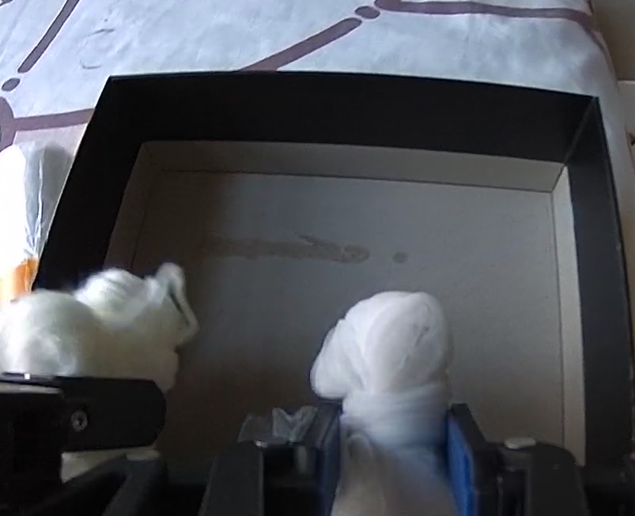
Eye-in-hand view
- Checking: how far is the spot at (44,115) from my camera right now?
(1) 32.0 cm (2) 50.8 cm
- 1
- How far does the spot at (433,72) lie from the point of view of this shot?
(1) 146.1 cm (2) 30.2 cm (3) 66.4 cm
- 2
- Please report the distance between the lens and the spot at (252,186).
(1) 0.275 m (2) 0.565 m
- 1
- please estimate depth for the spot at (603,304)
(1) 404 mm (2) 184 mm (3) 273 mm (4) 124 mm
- 2
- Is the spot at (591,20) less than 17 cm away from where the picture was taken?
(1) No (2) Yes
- 1
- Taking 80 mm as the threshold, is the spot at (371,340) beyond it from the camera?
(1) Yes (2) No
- 1
